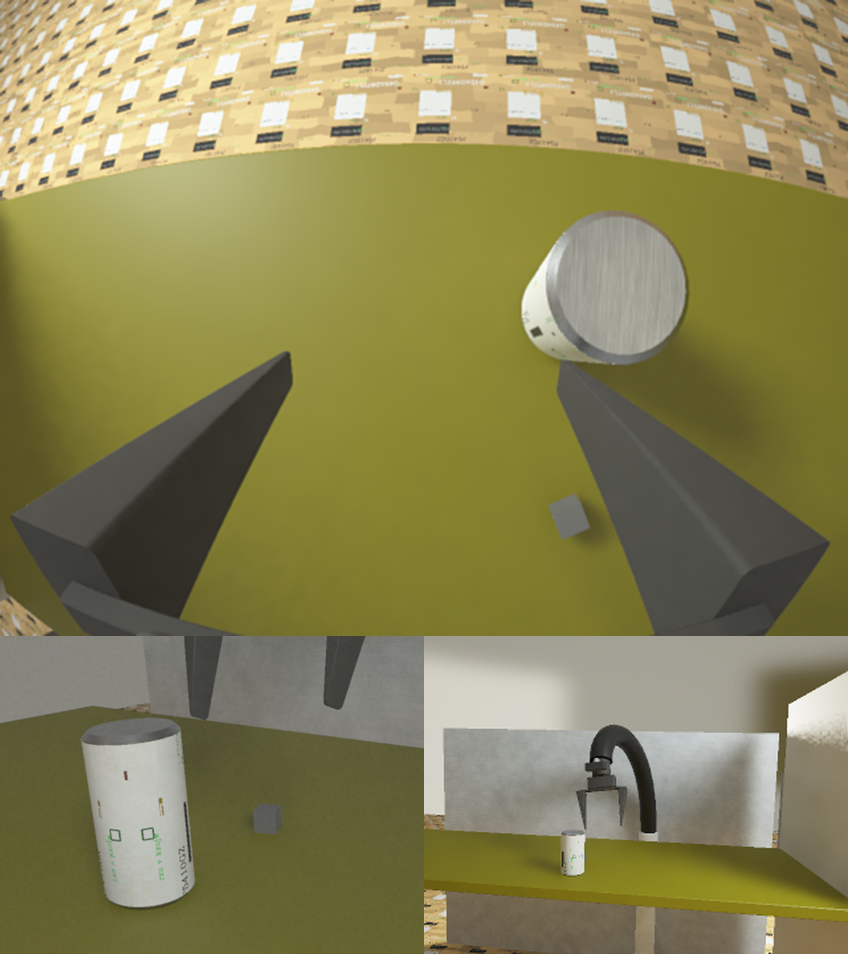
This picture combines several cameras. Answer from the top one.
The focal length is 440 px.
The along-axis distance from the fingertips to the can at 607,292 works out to 0.011 metres.
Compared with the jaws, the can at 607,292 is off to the right.
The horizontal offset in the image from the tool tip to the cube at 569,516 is 0.094 metres to the right.
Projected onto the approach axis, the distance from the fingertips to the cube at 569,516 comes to 0.054 metres.
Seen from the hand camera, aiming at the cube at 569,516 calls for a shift down.
